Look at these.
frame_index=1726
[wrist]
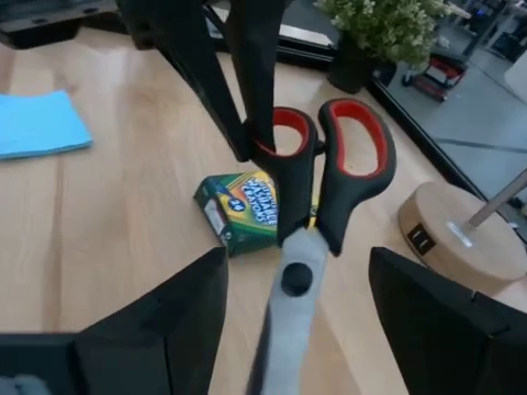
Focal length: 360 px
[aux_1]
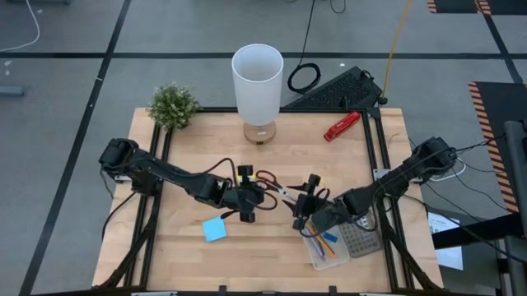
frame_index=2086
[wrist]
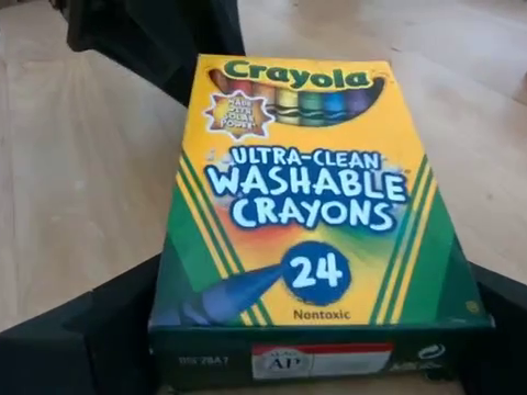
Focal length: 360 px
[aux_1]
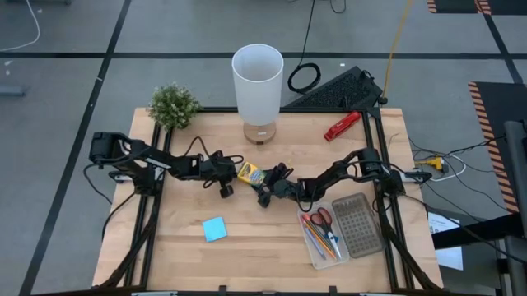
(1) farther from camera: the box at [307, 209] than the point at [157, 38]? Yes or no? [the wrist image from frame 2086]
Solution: no
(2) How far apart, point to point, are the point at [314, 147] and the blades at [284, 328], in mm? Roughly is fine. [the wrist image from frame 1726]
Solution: 89
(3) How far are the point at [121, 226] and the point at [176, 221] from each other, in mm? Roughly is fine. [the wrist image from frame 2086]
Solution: 49
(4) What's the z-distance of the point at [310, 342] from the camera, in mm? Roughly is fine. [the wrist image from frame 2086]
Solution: 71
